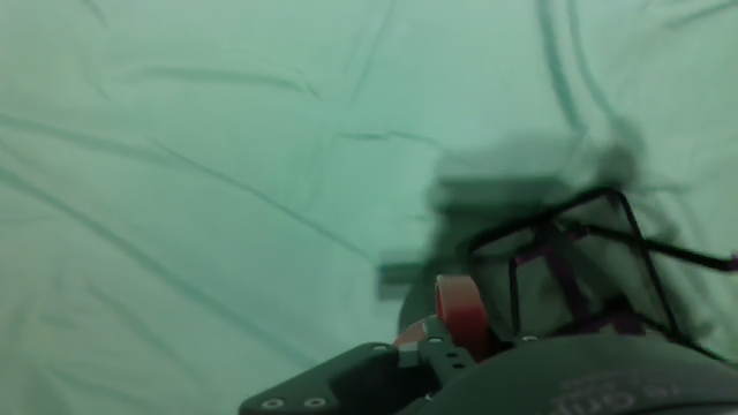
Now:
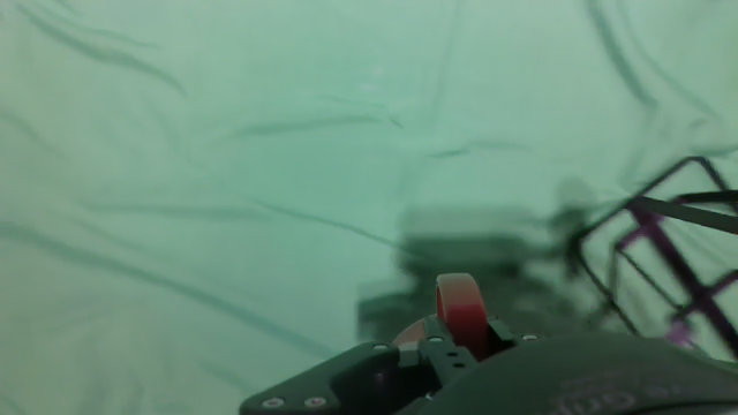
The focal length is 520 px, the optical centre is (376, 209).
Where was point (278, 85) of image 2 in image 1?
[199, 31]
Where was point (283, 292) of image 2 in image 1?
[175, 241]
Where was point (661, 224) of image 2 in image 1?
[558, 248]
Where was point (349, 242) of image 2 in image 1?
[249, 206]
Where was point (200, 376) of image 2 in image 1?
[84, 305]
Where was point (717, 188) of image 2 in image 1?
[625, 225]
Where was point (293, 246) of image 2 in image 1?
[192, 198]
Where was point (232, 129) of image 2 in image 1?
[146, 67]
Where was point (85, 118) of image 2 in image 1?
[2, 27]
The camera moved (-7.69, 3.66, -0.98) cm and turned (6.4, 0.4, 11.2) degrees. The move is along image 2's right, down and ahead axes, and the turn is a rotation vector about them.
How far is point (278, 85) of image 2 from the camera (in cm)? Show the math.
Match in image 1: (199, 31)
Lens distortion: small
Corrected for the turn = (199, 31) rotated by (-6.4, -0.4, -11.2) degrees = (175, 130)
Disparity in x = 175 - 278 = -103 px
Pixels from centre = 175 - 376 = -201 px
Depth = (focal length * move right - pixels from centre * move ahead) / disparity = (520 * (-7.69) - (-201) * (-0.98)) / (-103) = (-3998.8 - 196.98) / (-103) = -4195.78 / (-103) = 40.7 cm
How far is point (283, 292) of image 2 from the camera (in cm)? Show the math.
Match in image 1: (175, 241)
Lens distortion: small
Corrected for the turn = (175, 241) rotated by (-6.4, -0.4, -11.2) degrees = (183, 340)
Disparity in x = 183 - 283 = -100 px
Pixels from centre = 183 - 376 = -193 px
Depth = (focal length * move right - pixels from centre * move ahead) / disparity = (520 * (-7.69) - (-193) * (-0.98)) / (-100) = (-3998.8 - 189.14) / (-100) = -4187.94 / (-100) = 41.9 cm
